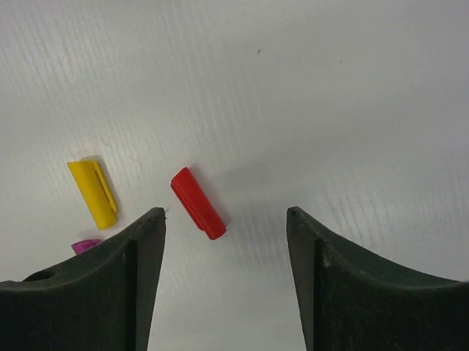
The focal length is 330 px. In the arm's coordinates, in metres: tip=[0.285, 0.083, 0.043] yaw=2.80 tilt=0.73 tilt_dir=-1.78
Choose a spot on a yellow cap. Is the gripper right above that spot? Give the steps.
Yellow cap: at (86, 173)
Spot straight below the gripper: (233, 198)
Error right in the picture: about -0.080 m
Error up in the picture: about 0.015 m
Picture right, in the arm's axes = (cos(yaw), sin(yaw)) = (cos(2.80), sin(2.80)) = (-0.942, 0.335)
Picture up, in the arm's axes = (-sin(yaw), cos(yaw)) = (-0.335, -0.942)
Move = error right * picture right + error up * picture up = -0.080 * (-0.942, 0.335) + 0.015 * (-0.335, -0.942) = (0.070, -0.041) m
New position = tip + move = (0.285, 0.083) + (0.070, -0.041) = (0.355, 0.042) m
Distance to move = sqrt(0.070^2 + (-0.041)^2) = 0.081 m
Lined up (within 0.02 m)? 0.081 >= 0.02, so no
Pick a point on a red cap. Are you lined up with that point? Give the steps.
Red cap: at (184, 185)
Spot straight below the gripper: (233, 198)
Error right in the picture: about -0.025 m
Error up in the picture: about 0.009 m
Picture right, in the arm's axes = (cos(yaw), sin(yaw)) = (cos(2.80), sin(2.80)) = (-0.942, 0.335)
Picture up, in the arm's axes = (-sin(yaw), cos(yaw)) = (-0.335, -0.942)
Move = error right * picture right + error up * picture up = -0.025 * (-0.942, 0.335) + 0.009 * (-0.335, -0.942) = (0.021, -0.017) m
New position = tip + move = (0.285, 0.083) + (0.021, -0.017) = (0.306, 0.066) m
Distance to move = sqrt(0.021^2 + (-0.017)^2) = 0.027 m
Lined up (within 0.02 m)? 0.027 >= 0.02, so no
